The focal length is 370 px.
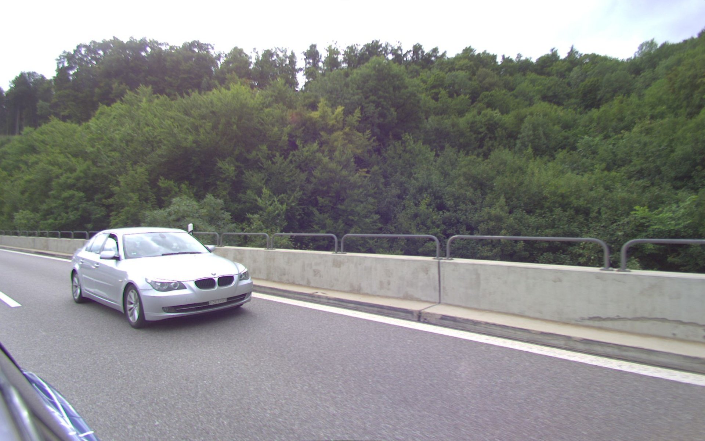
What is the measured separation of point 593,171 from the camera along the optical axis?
40405 mm

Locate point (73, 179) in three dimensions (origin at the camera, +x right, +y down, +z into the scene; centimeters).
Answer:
(-2332, -327, 3118)

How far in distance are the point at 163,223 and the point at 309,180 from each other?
11.2m

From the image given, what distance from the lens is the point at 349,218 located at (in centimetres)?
2915

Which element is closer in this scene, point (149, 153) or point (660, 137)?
point (149, 153)

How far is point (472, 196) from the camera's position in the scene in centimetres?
3301

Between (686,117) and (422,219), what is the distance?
30.5 metres

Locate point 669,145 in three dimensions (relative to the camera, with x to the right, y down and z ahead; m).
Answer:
(32.56, -7.21, 36.92)

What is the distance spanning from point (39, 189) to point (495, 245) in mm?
40307

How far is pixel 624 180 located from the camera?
3315 centimetres

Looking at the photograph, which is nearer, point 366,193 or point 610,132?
point 366,193

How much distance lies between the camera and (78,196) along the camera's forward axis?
29086 millimetres

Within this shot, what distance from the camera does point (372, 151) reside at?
44457mm

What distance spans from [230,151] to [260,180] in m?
5.20

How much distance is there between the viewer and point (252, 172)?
3282cm

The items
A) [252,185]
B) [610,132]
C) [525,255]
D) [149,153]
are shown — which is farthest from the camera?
[610,132]

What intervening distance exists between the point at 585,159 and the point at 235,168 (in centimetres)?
3575

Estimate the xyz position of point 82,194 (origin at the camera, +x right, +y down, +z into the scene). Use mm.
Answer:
(-20971, -1860, 29055)

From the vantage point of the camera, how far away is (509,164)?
36.9 meters

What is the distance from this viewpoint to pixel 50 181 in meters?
34.3

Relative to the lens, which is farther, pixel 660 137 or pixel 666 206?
pixel 660 137

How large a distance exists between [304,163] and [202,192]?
872 centimetres

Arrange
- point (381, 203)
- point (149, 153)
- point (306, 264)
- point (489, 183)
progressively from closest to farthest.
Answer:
point (306, 264) → point (149, 153) → point (489, 183) → point (381, 203)
